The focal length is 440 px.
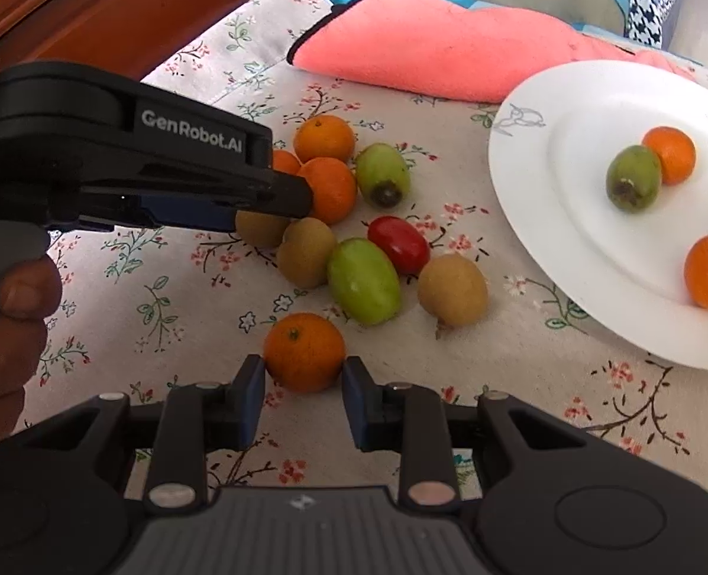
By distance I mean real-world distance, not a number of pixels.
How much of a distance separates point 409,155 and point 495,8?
0.529ft

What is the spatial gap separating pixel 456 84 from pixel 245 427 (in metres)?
0.24

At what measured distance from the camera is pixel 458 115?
0.25 m

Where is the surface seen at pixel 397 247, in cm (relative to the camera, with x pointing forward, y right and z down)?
(18.7, 1.9, -1.7)

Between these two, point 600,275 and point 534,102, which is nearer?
point 600,275

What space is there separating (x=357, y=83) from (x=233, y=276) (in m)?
0.17

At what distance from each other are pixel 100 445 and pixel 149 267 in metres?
0.19

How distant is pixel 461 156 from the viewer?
0.754 feet

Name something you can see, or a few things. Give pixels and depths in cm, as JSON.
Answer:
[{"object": "lone orange", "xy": [304, 350], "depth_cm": 14.1}, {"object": "red fruit", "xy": [399, 245], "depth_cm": 18.7}, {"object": "plate", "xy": [574, 114], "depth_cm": 21.7}]

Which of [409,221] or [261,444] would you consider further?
[409,221]

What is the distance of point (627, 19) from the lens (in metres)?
0.29

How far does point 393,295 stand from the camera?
17.3cm

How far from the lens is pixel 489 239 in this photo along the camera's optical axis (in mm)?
194

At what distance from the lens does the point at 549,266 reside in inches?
6.52

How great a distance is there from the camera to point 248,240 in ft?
0.70

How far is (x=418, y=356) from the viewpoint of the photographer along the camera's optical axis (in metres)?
0.17

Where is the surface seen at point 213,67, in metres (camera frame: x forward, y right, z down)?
(0.326, -0.115, -0.186)
